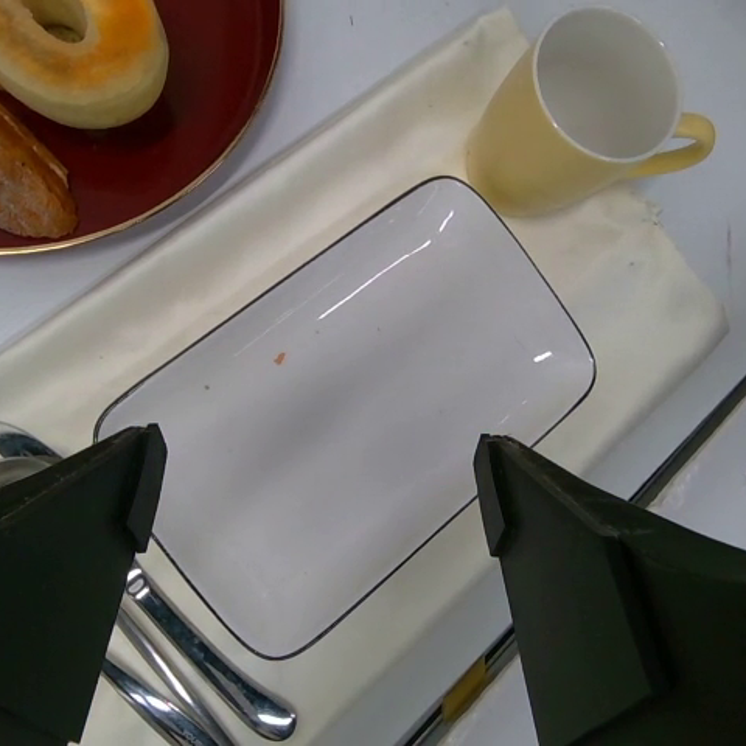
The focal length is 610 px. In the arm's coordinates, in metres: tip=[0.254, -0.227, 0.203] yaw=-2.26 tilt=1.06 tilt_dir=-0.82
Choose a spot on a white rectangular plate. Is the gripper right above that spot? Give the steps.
White rectangular plate: pixel (341, 420)
Where the gripper would land: (253, 463)
Gap right in the picture: about 0.047 m
Gap up in the picture: about 0.023 m
Picture right, in the arm's axes = (cos(yaw), sin(yaw)) = (cos(-2.26), sin(-2.26)) = (-0.636, -0.772)
Picture up, in the arm's axes = (-sin(yaw), cos(yaw)) = (0.772, -0.636)
Move = gap right * picture right + gap up * picture up = 0.047 * (-0.636, -0.772) + 0.023 * (0.772, -0.636) = (-0.012, -0.051) m
Goal = tip + move = (0.254, -0.227) + (-0.012, -0.051) = (0.242, -0.278) m
Length of the move = sqrt((-0.012)^2 + (-0.051)^2) = 0.052 m
Lined up (within 0.02 m)? 0.052 >= 0.02, so no
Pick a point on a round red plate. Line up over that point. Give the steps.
Round red plate: pixel (216, 94)
Where the gripper would land: (253, 463)
Gap right in the picture: about -0.028 m
Gap up in the picture: about 0.209 m
Picture right, in the arm's axes = (cos(yaw), sin(yaw)) = (cos(-2.26), sin(-2.26)) = (-0.636, -0.772)
Picture up, in the arm's axes = (-sin(yaw), cos(yaw)) = (0.772, -0.636)
Move = gap right * picture right + gap up * picture up = -0.028 * (-0.636, -0.772) + 0.209 * (0.772, -0.636) = (0.179, -0.111) m
Goal = tip + move = (0.254, -0.227) + (0.179, -0.111) = (0.433, -0.338) m
Length of the move = sqrt(0.179^2 + (-0.111)^2) = 0.211 m
Lined up to begin with (within 0.02 m)? 0.211 >= 0.02, so no
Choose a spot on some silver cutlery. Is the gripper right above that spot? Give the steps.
Silver cutlery: pixel (226, 681)
Where the gripper would land: (253, 463)
Gap right in the picture: about -0.010 m
Gap up in the picture: about -0.112 m
Picture right, in the arm's axes = (cos(yaw), sin(yaw)) = (cos(-2.26), sin(-2.26)) = (-0.636, -0.772)
Picture up, in the arm's axes = (-sin(yaw), cos(yaw)) = (0.772, -0.636)
Move = gap right * picture right + gap up * picture up = -0.010 * (-0.636, -0.772) + (-0.112) * (0.772, -0.636) = (-0.080, 0.079) m
Goal = tip + move = (0.254, -0.227) + (-0.080, 0.079) = (0.174, -0.148) m
Length of the move = sqrt((-0.080)^2 + 0.079^2) = 0.112 m
Lined up (within 0.02 m)? 0.112 >= 0.02, so no
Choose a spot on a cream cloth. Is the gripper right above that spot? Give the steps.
Cream cloth: pixel (636, 296)
Where the gripper would land: (253, 463)
Gap right in the picture: about 0.238 m
Gap up in the picture: about 0.108 m
Picture right, in the arm's axes = (cos(yaw), sin(yaw)) = (cos(-2.26), sin(-2.26)) = (-0.636, -0.772)
Picture up, in the arm's axes = (-sin(yaw), cos(yaw)) = (0.772, -0.636)
Move = gap right * picture right + gap up * picture up = 0.238 * (-0.636, -0.772) + 0.108 * (0.772, -0.636) = (-0.068, -0.252) m
Goal = tip + move = (0.254, -0.227) + (-0.068, -0.252) = (0.186, -0.479) m
Length of the move = sqrt((-0.068)^2 + (-0.252)^2) = 0.261 m
Lined up (within 0.02 m)? 0.261 >= 0.02, so no
